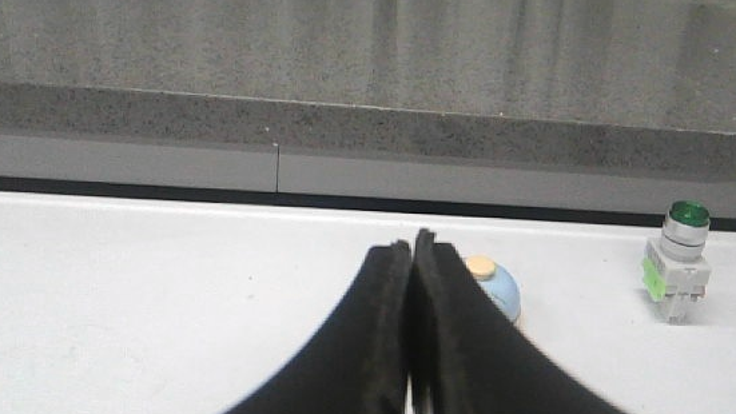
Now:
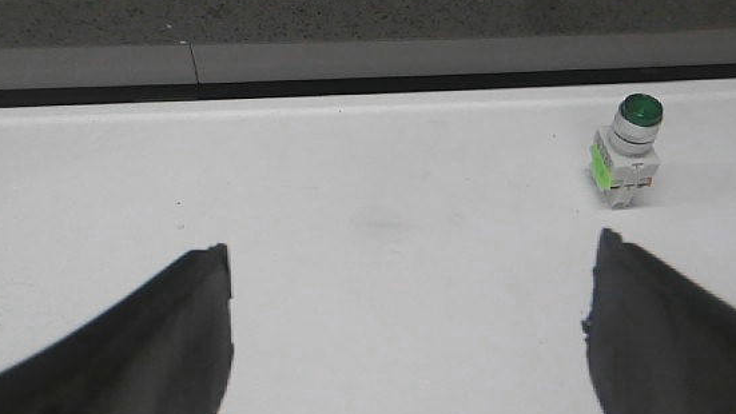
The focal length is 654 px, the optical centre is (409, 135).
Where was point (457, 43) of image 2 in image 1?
[512, 172]
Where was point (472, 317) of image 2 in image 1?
hidden
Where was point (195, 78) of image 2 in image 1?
[275, 185]
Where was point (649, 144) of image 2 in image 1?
[699, 249]
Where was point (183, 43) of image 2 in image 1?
[275, 145]
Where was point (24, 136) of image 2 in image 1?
[119, 218]
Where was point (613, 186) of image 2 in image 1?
[668, 293]
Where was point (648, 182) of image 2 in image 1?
[701, 292]
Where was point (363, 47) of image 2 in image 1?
[428, 168]
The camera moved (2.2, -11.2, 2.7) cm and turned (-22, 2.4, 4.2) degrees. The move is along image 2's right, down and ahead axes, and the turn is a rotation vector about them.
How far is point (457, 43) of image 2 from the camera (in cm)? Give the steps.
Match in image 1: (512, 172)
Lens distortion: small
With the camera's turn undone = (512, 172) rotated by (22, -2.4, -4.2) degrees = (482, -94)
Shift in y = -94 - 43 = -137 px
Pixels from centre = -94 - 135 = -229 px
Depth = (focal length × move down - pixels from centre × move ahead) / shift = (654 × (-11.2) - (-229) × 2.7) / (-137) = (-7324.8 - (-618.3)) / (-137) = -6706.5 / (-137) = 49.0 cm
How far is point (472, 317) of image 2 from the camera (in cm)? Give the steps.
Match in image 1: hidden, so can't triangulate
Estimated depth ≈ 38.0 cm
